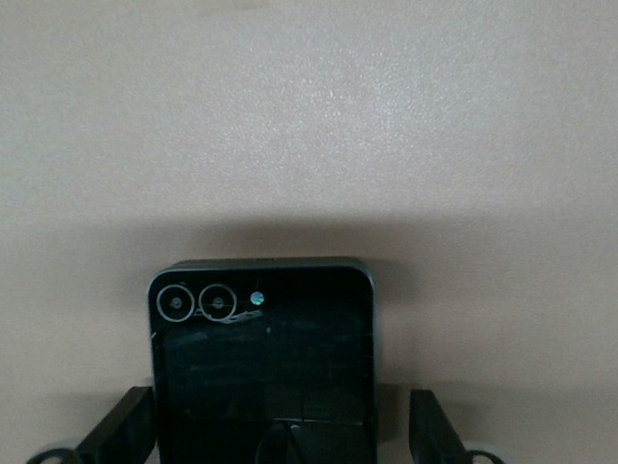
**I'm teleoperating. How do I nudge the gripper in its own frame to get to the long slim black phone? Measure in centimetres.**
Go 0.4 cm left, 3.2 cm up and 3.2 cm back.

